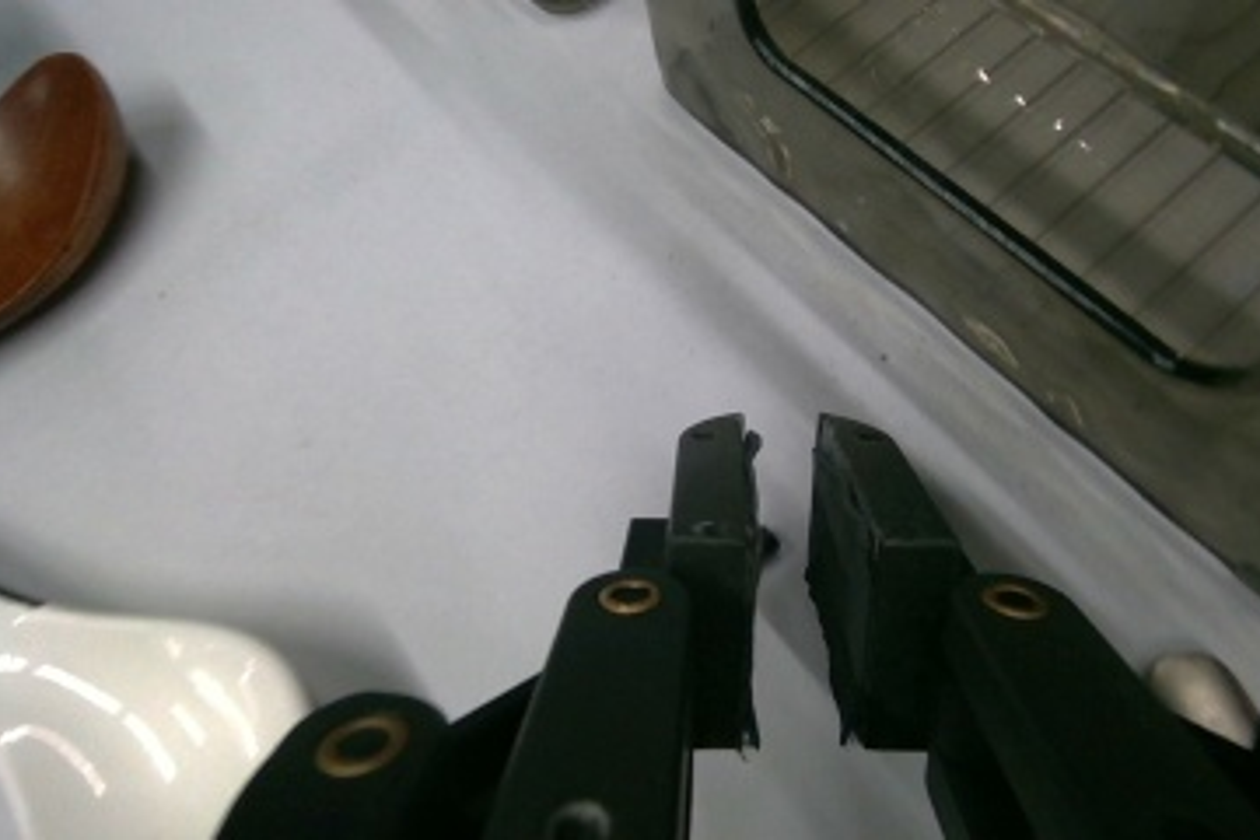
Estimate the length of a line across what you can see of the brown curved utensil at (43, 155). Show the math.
Real size ≈ 4.9 cm
Edges: (43, 61), (43, 299)
Size in pixels = 299 − 61 = 238 px
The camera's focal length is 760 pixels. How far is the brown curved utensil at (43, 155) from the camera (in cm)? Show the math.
Distance = focal length × real size ÷ size in pixels = 760 × 4.9 ÷ 238 = 15.6 cm
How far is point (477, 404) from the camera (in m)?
0.136
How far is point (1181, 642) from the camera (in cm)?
10.7
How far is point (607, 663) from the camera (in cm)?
6.0
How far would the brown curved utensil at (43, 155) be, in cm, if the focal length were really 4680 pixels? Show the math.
Distance = focal length × real size ÷ size in pixels = 4680 × 4.9 ÷ 238 = 96.4 cm
